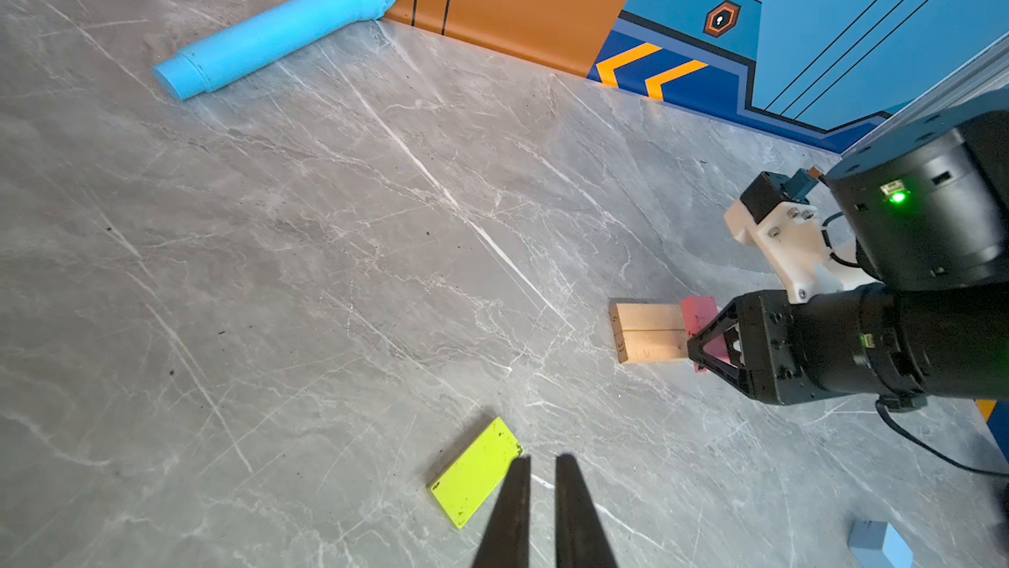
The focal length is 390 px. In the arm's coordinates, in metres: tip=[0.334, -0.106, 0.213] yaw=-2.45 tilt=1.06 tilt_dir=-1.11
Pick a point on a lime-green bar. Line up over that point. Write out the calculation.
Lime-green bar: at (478, 471)
Where the gripper would land: (422, 500)
Offset right in the image ~ 0.031 m
Offset up in the image ~ 0.016 m
Image right, in the arm's axes = (cos(yaw), sin(yaw)) = (cos(-2.45), sin(-2.45)) = (-0.770, -0.638)
Image up, in the arm's axes = (-sin(yaw), cos(yaw)) = (0.638, -0.770)
Move = offset right * image right + offset up * image up = 0.031 * (-0.770, -0.638) + 0.016 * (0.638, -0.770) = (-0.014, -0.032) m
Goal = tip + move = (0.334, -0.106) + (-0.014, -0.032) = (0.320, -0.138) m
Distance to move = sqrt((-0.014)**2 + (-0.032)**2) = 0.035 m
Lined up before moving (within 0.02 m)? 0.035 >= 0.02, so no
